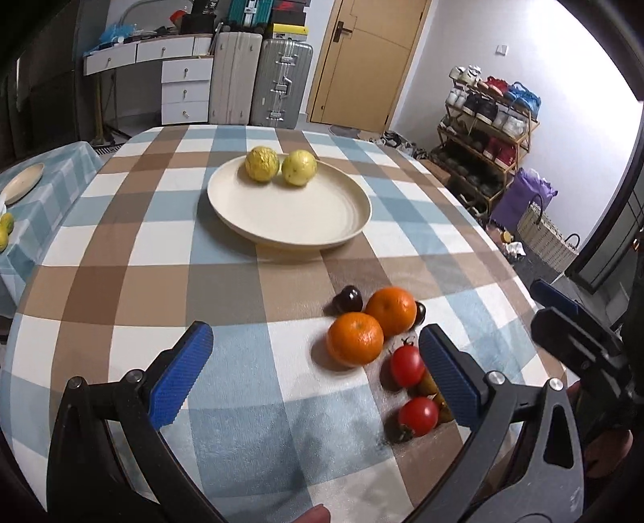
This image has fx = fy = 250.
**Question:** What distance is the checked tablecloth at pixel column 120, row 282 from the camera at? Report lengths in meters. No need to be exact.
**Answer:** Around 0.20 m.

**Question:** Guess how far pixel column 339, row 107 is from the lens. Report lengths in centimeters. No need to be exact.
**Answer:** Close to 255 cm.

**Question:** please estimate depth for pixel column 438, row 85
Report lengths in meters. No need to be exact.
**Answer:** I'd estimate 2.06 m.

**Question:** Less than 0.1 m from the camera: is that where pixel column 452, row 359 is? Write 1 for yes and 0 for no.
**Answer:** 1

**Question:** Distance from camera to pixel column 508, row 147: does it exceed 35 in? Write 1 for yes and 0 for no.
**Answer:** 1

